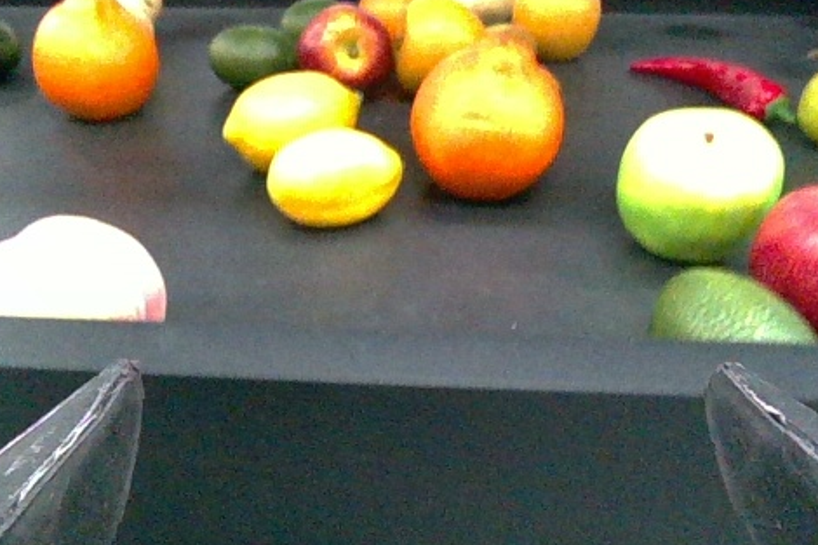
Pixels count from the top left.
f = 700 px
Question: Is the gripper's right side, from the camera's view, the side facing the big orange at (484, 121)?
Answer: yes

Question: To shrink the gap between the big orange at (484, 121) and the lemon, which way in the picture should the big orange at (484, 121) be slid, left or right?
Answer: left

